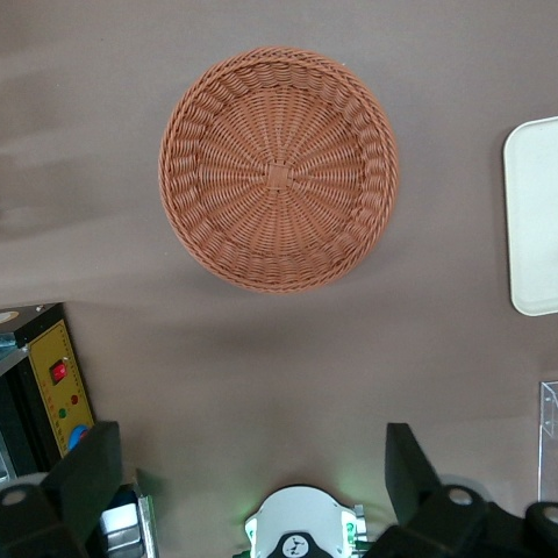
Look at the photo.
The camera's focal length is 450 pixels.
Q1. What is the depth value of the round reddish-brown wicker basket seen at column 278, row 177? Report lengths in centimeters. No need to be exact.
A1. 59 centimeters

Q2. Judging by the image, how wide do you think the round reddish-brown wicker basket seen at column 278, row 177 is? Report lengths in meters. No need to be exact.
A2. 0.29 meters

